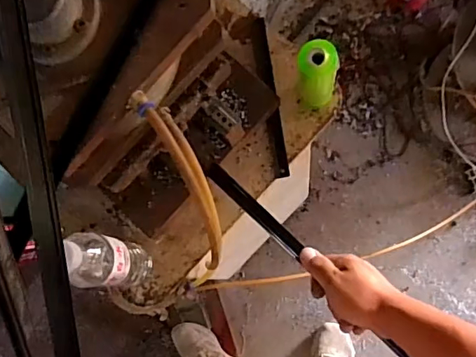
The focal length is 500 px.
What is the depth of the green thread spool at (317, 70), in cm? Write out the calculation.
Opposite edges: (317, 39), (317, 110)
Real size ≈ 8.9 cm
Size in pixels = 110 − 39 = 71 px
Depth = focal length × real size / size in pixels = 500 × 8.9 / 71 = 62.7 cm
